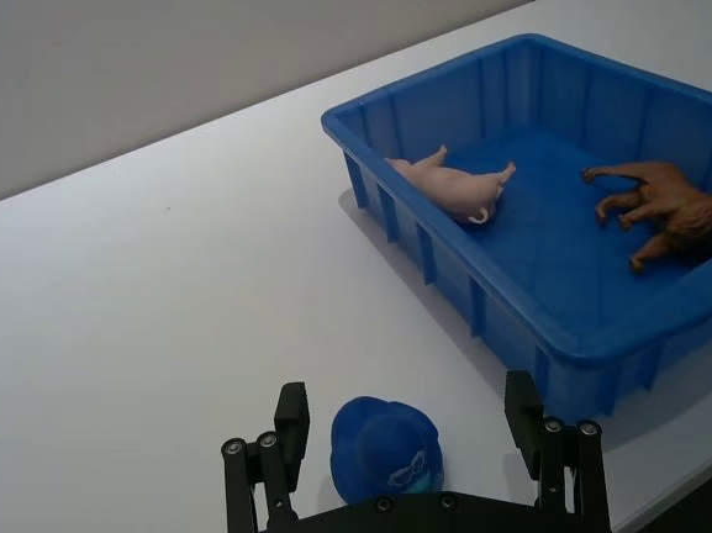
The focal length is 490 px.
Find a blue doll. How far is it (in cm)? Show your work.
Location: (388, 446)
Edge pixels: (330, 454), (437, 438)
Span in the image = √((437 − 330)² + (454 − 438)²) = 108 px
Actual span ≈ 4.2 cm
Distance from the camera = focal length × actual span ÷ span in the image = 490 × 4.2 ÷ 108 = 19.1 cm
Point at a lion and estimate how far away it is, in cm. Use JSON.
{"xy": [675, 211], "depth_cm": 25.3}
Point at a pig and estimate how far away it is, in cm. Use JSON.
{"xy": [455, 184], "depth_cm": 30.4}
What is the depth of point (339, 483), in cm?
18.6
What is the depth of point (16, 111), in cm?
45.0
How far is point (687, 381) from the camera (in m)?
0.222
